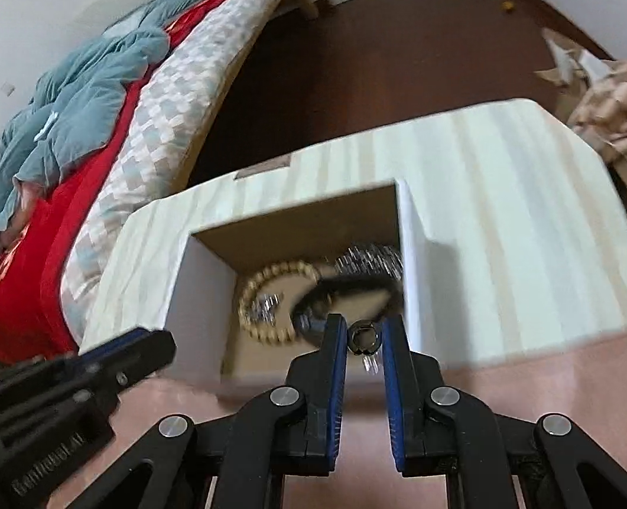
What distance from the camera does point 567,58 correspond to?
0.545 m

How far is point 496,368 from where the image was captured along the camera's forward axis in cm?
19.5

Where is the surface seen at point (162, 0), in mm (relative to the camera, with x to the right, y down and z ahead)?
(-953, -1453, 1629)

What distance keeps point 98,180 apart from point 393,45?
1241 millimetres

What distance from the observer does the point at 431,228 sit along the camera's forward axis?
26.7 cm

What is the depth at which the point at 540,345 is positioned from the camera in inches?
7.37

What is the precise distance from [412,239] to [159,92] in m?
0.736

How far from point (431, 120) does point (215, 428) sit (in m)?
0.334

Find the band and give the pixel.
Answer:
(360, 289)

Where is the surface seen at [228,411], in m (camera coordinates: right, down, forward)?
(-0.069, 0.123, 0.264)

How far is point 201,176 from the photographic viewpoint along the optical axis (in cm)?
133.3

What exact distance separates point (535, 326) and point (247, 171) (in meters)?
0.336

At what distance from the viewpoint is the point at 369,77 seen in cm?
122.1

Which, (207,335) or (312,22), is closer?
(207,335)

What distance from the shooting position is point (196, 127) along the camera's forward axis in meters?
0.668

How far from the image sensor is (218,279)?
30.5 cm

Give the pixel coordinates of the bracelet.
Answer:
(270, 303)

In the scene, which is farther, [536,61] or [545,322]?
[536,61]

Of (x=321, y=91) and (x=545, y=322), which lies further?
(x=321, y=91)
